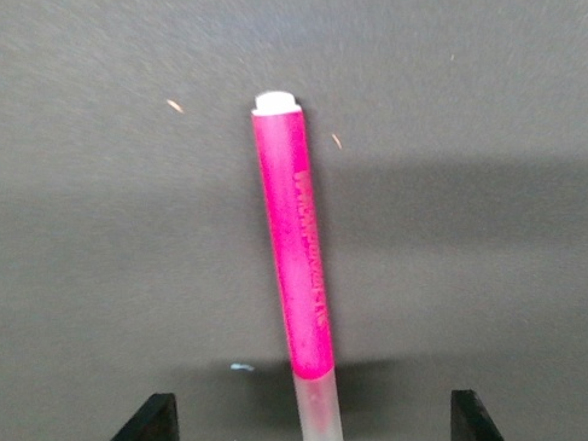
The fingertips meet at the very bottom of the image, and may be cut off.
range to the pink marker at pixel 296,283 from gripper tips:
50 mm.
